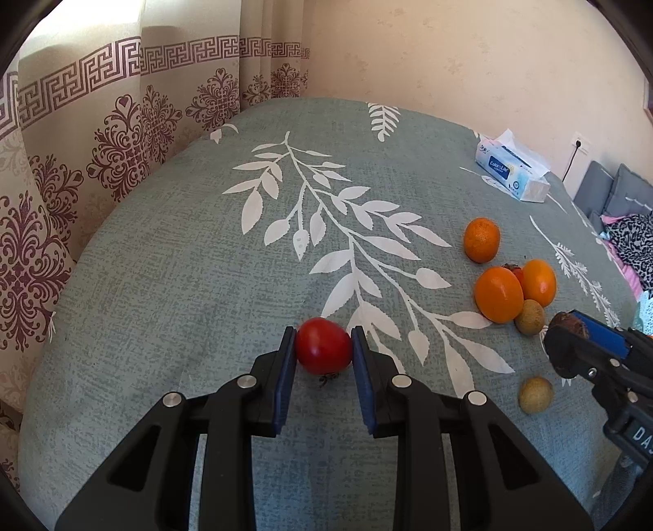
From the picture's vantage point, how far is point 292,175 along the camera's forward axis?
24.2cm

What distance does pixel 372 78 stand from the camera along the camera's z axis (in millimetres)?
814

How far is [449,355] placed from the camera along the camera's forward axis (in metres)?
0.136

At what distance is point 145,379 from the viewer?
98 mm

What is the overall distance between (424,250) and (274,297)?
0.124m

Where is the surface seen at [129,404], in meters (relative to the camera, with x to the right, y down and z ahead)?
(-0.100, 0.069, 0.086)

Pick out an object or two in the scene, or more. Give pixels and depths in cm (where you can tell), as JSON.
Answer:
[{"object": "table", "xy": [172, 286], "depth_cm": 14.0}, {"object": "curtain", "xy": [82, 163]}, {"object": "red tomato", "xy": [323, 345], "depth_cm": 10.5}]

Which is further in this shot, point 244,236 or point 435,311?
point 244,236

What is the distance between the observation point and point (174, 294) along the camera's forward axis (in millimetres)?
137

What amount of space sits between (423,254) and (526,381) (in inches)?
5.17

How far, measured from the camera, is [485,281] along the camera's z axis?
0.150 metres

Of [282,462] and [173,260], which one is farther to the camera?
[173,260]

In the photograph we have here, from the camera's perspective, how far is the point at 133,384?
9.3 centimetres

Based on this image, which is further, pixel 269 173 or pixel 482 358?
pixel 269 173

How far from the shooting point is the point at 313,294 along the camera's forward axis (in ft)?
0.517

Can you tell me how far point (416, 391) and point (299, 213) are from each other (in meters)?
0.168

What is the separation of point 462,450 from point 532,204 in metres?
0.401

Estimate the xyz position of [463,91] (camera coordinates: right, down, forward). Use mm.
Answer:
(609, -783, 767)
